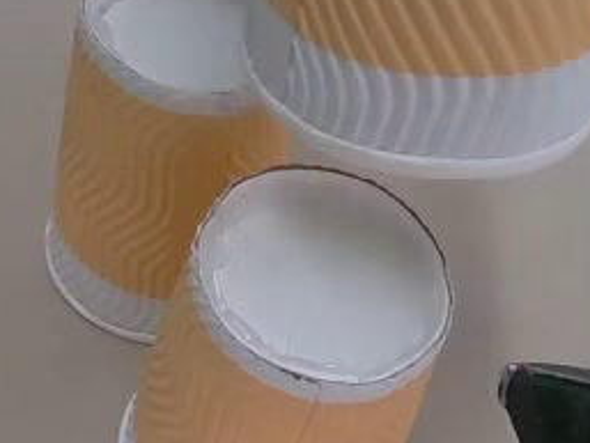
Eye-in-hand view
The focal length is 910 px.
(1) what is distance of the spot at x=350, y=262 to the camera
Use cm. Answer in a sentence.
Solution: The estimated depth of the spot at x=350, y=262 from the camera is 19.1 centimetres.
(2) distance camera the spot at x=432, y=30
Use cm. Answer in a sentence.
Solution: Measured from the camera, the spot at x=432, y=30 is 15.3 centimetres away.
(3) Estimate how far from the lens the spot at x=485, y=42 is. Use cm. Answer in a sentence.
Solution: The distance from the camera to the spot at x=485, y=42 is 15.4 centimetres.
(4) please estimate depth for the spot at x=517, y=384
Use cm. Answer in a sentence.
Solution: From the viewpoint of this photo, the spot at x=517, y=384 is 10.4 centimetres away.
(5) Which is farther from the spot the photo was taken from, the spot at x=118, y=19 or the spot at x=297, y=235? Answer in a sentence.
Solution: Of the two, the spot at x=118, y=19 and the spot at x=297, y=235, the farther is the spot at x=118, y=19.
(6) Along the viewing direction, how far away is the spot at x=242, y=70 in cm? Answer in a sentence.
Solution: From the lens, the spot at x=242, y=70 is about 21.8 centimetres away.
